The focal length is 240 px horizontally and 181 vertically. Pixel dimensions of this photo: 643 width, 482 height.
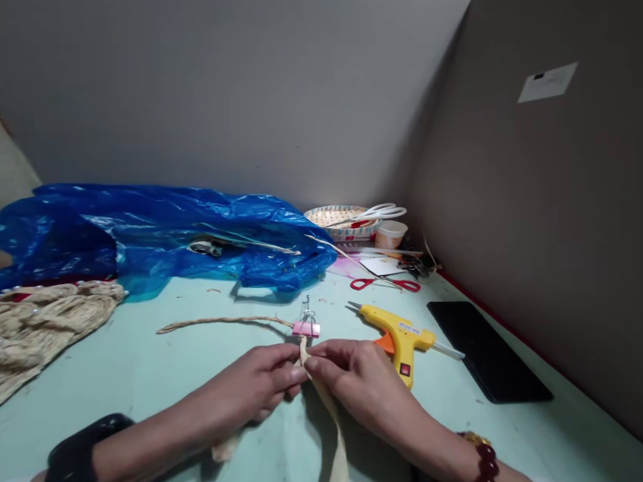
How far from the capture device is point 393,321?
340 mm

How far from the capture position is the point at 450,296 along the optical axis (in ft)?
1.38

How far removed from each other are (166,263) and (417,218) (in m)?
0.52

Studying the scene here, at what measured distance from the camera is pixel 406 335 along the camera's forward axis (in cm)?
31.6

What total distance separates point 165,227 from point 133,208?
0.06 metres

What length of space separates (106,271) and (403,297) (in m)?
0.49

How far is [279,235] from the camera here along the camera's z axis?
1.698 ft

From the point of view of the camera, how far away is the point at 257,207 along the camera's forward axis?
1.418 ft

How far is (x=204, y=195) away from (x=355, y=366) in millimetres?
402

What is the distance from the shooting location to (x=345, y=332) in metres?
0.34

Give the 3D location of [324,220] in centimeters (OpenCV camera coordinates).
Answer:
(1.0, -6.8, 58.9)

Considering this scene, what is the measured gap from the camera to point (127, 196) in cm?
41.1

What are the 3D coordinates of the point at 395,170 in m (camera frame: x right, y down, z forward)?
(0.187, -0.238, 0.586)

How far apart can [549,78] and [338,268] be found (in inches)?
18.36

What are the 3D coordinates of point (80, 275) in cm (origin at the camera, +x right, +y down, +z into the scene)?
(-40.0, 7.5, 42.5)

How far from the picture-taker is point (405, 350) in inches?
11.75

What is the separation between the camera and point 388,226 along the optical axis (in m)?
0.55

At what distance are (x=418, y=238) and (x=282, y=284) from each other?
1.173 feet
